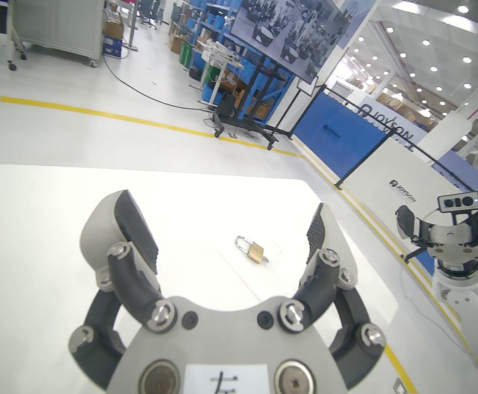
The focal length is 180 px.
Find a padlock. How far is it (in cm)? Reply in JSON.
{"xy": [254, 253], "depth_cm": 41.1}
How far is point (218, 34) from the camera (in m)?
4.125
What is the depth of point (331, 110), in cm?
306.4
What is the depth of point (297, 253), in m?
0.494
